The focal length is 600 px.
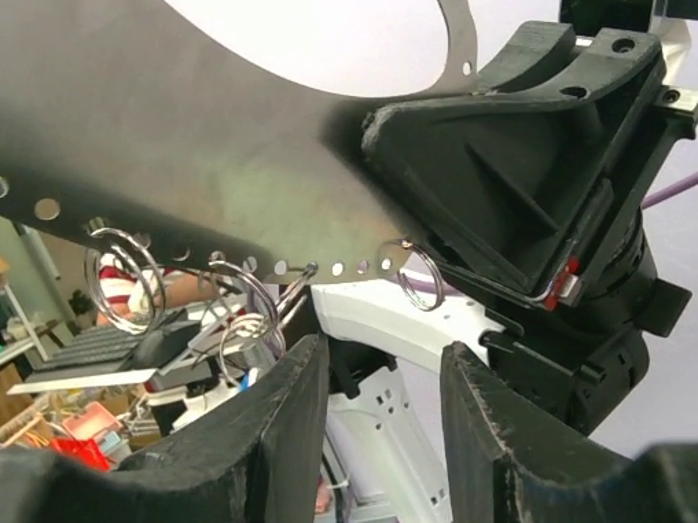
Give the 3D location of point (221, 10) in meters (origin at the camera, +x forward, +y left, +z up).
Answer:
(0.775, 0.159, 0.318)

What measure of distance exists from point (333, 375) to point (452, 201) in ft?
1.154

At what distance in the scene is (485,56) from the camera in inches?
27.67

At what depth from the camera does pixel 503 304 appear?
32.0 cm

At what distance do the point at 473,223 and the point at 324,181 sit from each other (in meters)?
0.052

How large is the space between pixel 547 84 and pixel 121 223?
5.38 inches

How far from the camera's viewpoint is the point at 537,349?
0.297 metres

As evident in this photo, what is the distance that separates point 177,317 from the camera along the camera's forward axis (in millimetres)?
861

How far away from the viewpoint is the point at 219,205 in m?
0.139

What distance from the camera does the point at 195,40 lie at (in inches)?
4.85

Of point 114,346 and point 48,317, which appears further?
point 48,317

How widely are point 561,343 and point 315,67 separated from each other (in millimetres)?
566

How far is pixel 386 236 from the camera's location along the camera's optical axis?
0.572 feet

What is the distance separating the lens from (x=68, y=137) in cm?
11.5

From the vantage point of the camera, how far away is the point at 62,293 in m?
5.272

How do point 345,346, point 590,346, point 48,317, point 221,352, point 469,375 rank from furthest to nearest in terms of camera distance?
point 48,317 → point 221,352 → point 345,346 → point 590,346 → point 469,375

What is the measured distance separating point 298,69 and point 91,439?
323.2 cm

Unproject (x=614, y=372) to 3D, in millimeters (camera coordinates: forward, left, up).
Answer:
(294, -137, -57)

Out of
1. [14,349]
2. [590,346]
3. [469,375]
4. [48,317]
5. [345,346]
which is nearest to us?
[469,375]

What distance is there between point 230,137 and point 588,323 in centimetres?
21.6

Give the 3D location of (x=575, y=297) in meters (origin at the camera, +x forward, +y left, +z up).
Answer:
(0.196, -0.077, -0.012)

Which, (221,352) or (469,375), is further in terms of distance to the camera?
(221,352)

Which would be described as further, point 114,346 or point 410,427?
point 114,346
